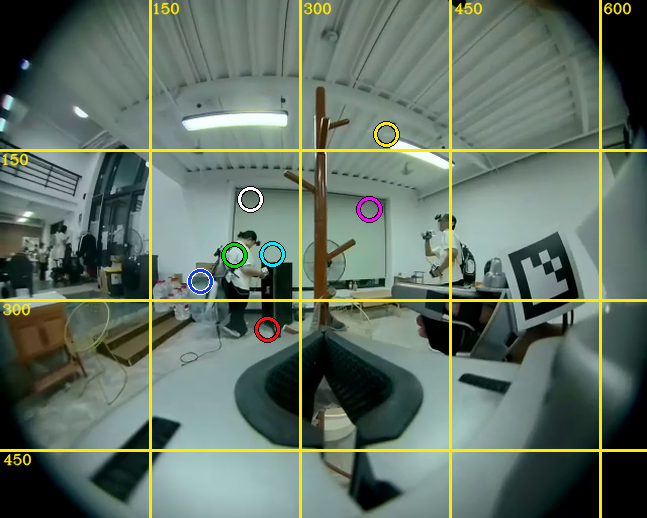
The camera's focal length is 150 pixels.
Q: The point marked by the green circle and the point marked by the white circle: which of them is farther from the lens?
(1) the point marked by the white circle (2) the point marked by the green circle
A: 1
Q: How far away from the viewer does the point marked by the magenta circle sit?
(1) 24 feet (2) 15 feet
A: 2
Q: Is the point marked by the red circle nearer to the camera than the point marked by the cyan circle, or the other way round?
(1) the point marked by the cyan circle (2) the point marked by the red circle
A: 2
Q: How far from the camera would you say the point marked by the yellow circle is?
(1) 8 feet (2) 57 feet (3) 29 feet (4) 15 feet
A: 1
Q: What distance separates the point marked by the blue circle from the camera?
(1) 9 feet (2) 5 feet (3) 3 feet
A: 1
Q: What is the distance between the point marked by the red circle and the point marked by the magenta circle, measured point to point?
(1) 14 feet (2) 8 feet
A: 1
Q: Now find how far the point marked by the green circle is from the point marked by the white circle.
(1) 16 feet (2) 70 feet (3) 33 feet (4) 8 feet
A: 4
